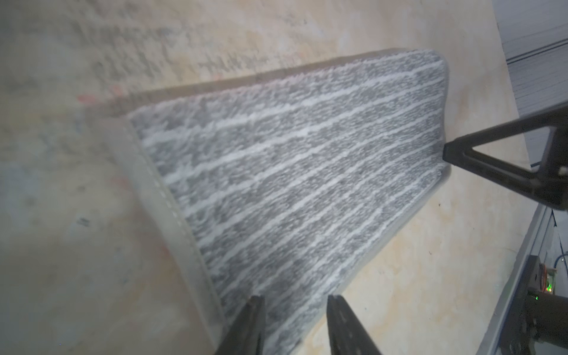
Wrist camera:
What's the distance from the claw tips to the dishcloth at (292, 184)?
2.0 in.
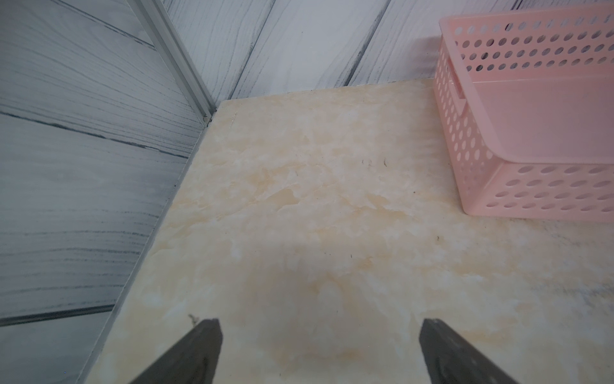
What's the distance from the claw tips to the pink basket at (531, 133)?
13.2 in.
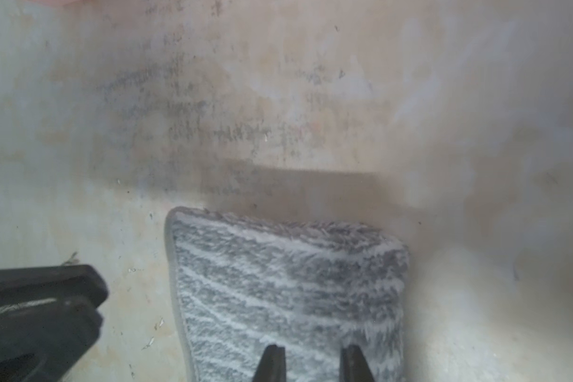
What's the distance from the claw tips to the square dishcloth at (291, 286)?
1.0 in.
